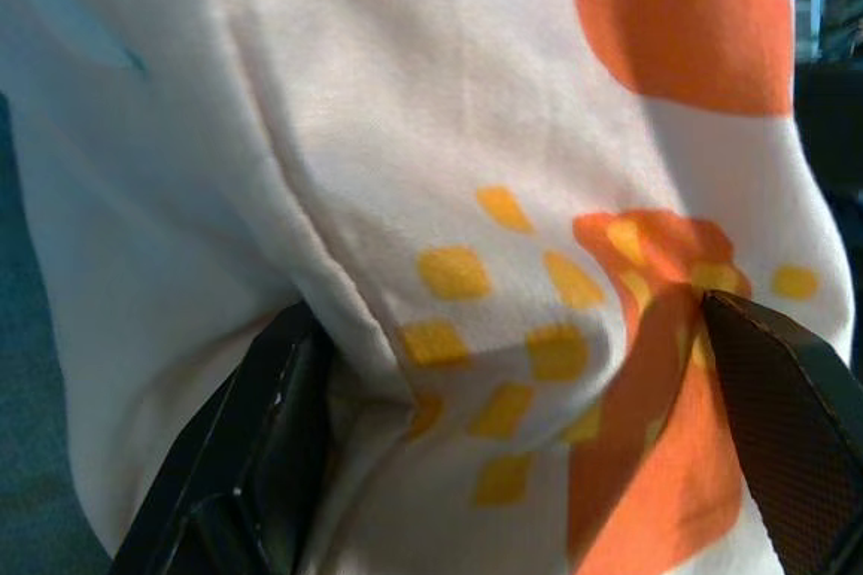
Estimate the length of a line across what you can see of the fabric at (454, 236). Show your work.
Real span ≈ 13.6 cm
Edges: (33, 236), (836, 236)
Apparent span = 836 − 33 = 803 px
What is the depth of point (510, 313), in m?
0.08
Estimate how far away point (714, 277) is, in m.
0.12
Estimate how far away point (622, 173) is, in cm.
10.4
